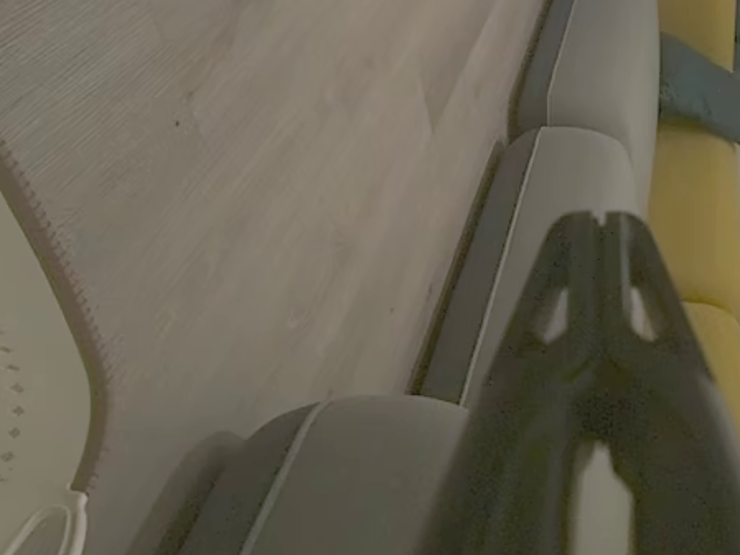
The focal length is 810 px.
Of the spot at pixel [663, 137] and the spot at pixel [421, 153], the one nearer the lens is the spot at pixel [421, 153].
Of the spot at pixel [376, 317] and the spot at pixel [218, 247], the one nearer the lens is the spot at pixel [218, 247].
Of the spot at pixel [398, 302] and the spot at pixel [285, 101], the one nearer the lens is the spot at pixel [285, 101].
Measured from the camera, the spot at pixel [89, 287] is 78 cm away.
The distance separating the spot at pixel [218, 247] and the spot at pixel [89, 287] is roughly 19 cm.
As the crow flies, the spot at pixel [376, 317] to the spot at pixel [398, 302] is 9 cm.
